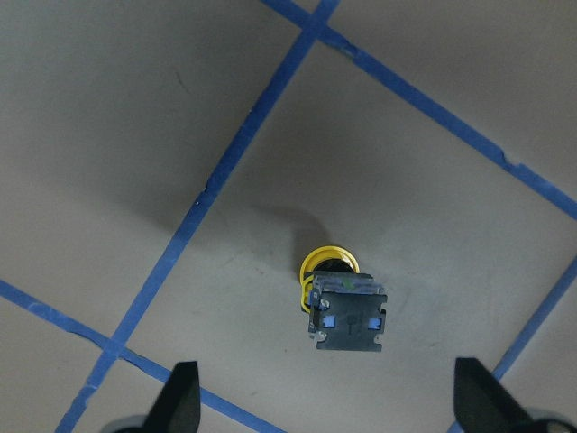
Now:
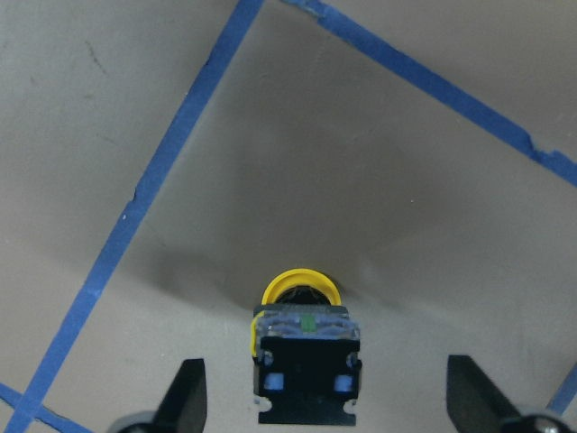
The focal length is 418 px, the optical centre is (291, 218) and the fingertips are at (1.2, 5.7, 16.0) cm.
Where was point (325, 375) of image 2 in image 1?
[362, 317]
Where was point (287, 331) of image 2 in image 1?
[336, 288]
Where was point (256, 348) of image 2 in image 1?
[312, 300]
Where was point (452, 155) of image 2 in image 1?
[445, 164]
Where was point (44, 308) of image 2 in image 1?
[131, 272]
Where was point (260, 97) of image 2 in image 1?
[306, 116]
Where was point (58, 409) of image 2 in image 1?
[137, 350]
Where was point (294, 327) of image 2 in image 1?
[339, 286]
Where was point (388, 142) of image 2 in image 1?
[399, 152]
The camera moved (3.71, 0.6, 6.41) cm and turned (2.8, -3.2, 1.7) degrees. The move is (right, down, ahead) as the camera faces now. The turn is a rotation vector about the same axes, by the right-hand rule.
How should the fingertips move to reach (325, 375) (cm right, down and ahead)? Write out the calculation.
In image 1: (362, 317)
Lens distortion: small
Without the rotation = (362, 317) rotated by (-2.8, 3.2, -1.7) degrees = (391, 338)
Shift in x = 391 - 325 = 66 px
Pixels from centre = 391 - 291 = 100 px
Depth = (focal length * move right - pixels from centre * move ahead) / shift = (418 * 3.71 - 100 * 6.41) / 66 = (1550.78 - 641) / 66 = 909.78 / 66 = 13.8 cm
Right of the camera = (x - centre x) * depth / focal length = (325 - 291) * 13.8 / 418 = 1.1 cm
Down from the camera = (y - centre y) * depth / focal length = (375 - 218) * 13.8 / 418 = 5.2 cm
From the fingertips = (right, down, depth) - fingertips = (1.1, 5.2, 13.8) - (1.2, 5.7, 16.0) = (-0.1, -0.5, -2.2) cm
Between the fingers? yes
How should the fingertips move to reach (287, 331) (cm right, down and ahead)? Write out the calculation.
In image 1: (336, 288)
Lens distortion: small
Without the rotation = (336, 288) rotated by (-2.8, 3.2, -1.7) degrees = (363, 308)
Shift in x = 363 - 287 = 76 px
Pixels from centre = 363 - 291 = 72 px
Depth = (focal length * move right - pixels from centre * move ahead) / shift = (418 * 3.71 - 72 * 6.41) / 76 = (1550.78 - 461.52) / 76 = 1089.26 / 76 = 14.3 cm
Right of the camera = (x - centre x) * depth / focal length = (287 - 291) * 14.3 / 418 = -0.1 cm
Down from the camera = (y - centre y) * depth / focal length = (331 - 218) * 14.3 / 418 = 3.9 cm
From the fingertips = (right, down, depth) - fingertips = (-0.1, 3.9, 14.3) - (1.2, 5.7, 16.0) = (-1.3, -1.8, -1.7) cm
Between the fingers? no
